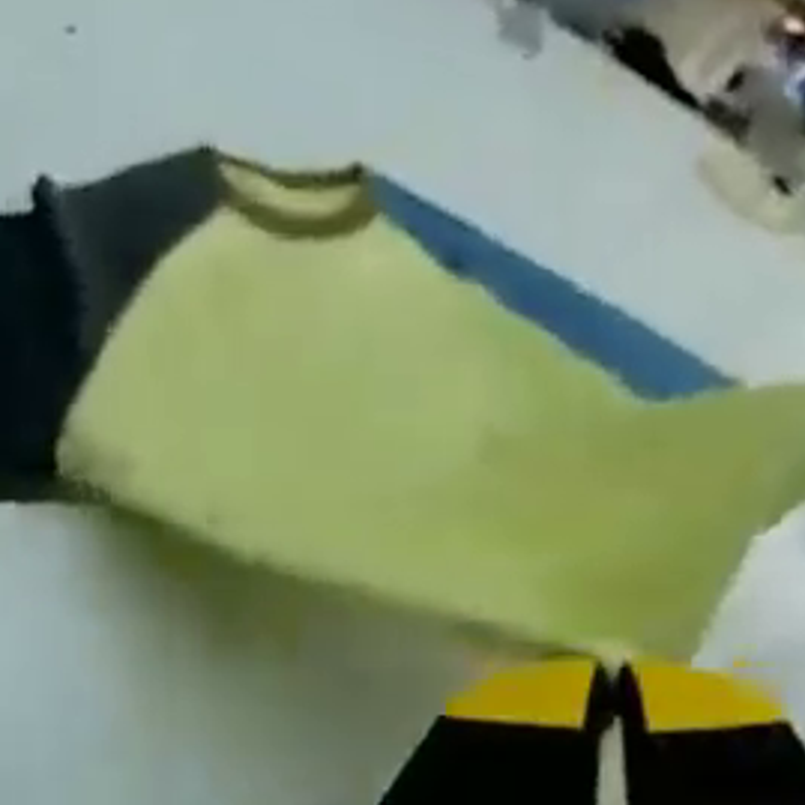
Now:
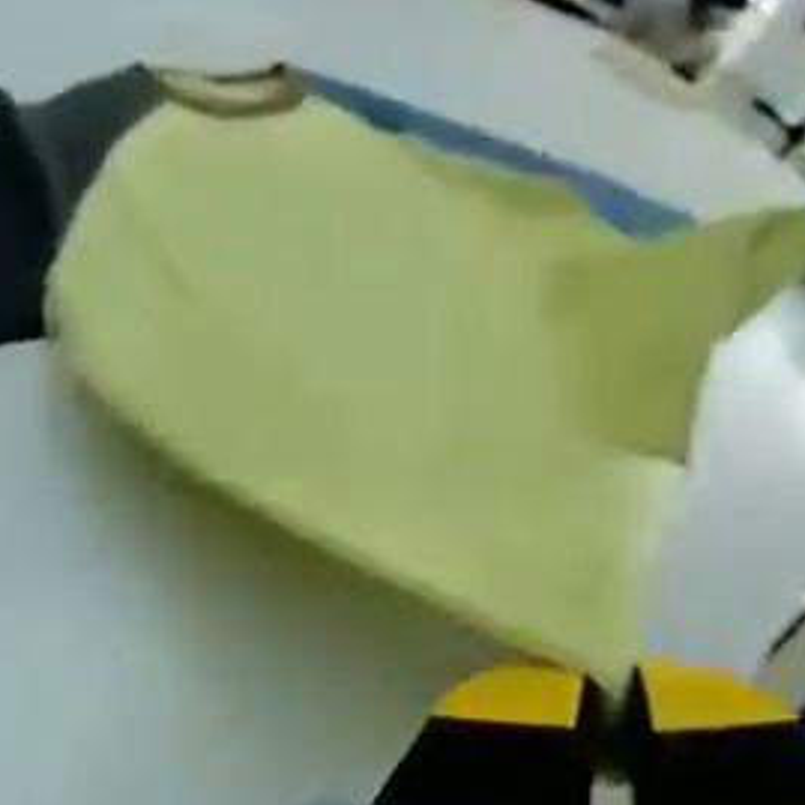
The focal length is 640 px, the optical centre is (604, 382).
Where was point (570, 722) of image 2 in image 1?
on the gripper
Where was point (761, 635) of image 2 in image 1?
out of view
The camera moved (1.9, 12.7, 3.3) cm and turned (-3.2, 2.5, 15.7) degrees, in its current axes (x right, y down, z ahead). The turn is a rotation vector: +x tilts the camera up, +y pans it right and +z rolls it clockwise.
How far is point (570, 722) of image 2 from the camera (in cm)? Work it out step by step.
Match in image 1: it moves with the camera, so can't triangulate
Estimated depth ≈ 8.7 cm
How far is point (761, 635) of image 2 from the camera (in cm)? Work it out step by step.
Match in image 1: out of view, so can't triangulate
Estimated depth ≈ 23.3 cm
